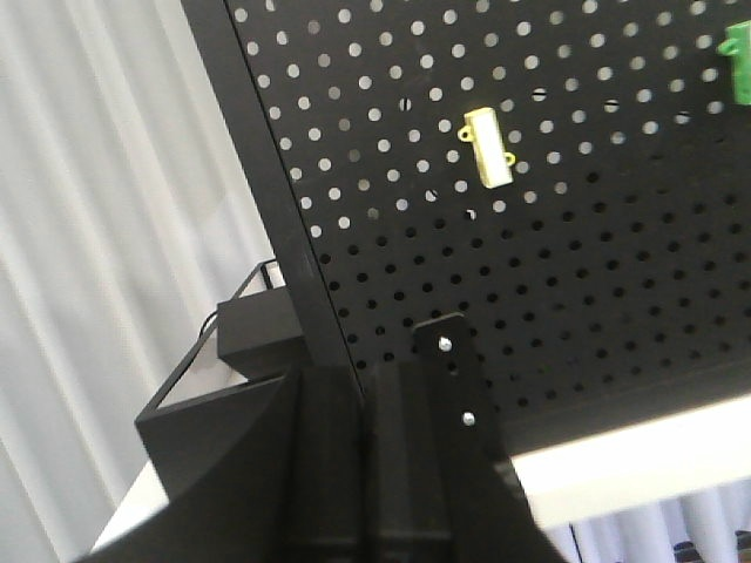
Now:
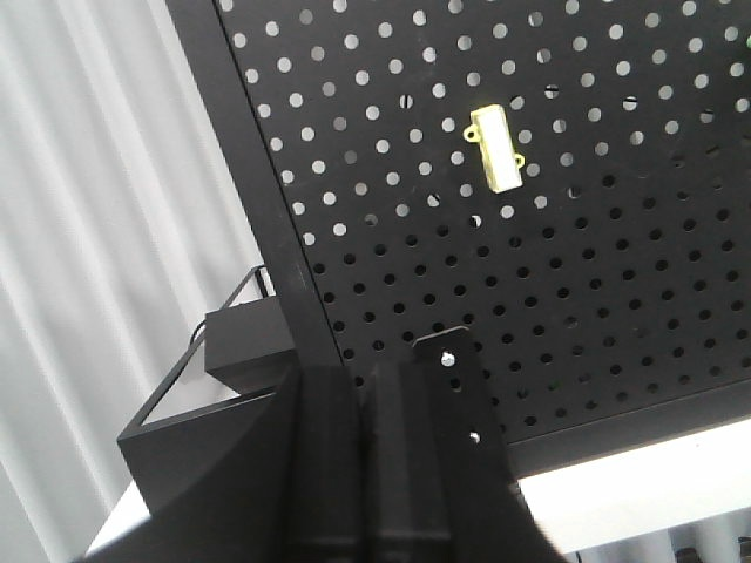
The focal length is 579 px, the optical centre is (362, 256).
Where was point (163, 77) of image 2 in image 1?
[171, 81]
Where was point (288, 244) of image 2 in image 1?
[296, 236]
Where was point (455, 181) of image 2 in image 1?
[451, 177]
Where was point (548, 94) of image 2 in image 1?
[536, 97]
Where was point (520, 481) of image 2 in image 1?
[514, 461]
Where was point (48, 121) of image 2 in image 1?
[59, 123]
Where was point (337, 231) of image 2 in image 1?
[342, 224]
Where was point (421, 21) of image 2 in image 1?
[419, 31]
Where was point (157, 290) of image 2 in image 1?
[164, 288]
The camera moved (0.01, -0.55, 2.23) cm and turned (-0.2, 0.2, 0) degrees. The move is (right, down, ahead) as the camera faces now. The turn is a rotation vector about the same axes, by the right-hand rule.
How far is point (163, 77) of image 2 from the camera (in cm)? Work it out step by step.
In image 1: (171, 81)
Lens distortion: small
Without the rotation = (171, 81) rotated by (0.2, -0.2, 0) degrees = (169, 79)
Parallax in x = 169 - 163 = 6 px, too small to triangulate
Estimated depth ≈ 98.9 cm
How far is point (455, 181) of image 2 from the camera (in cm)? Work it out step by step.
In image 1: (451, 177)
Lens distortion: small
Without the rotation = (451, 177) rotated by (0.2, -0.2, 0) degrees = (449, 175)
Parallax in x = 449 - 455 = -6 px, too small to triangulate
Estimated depth ≈ 27.3 cm
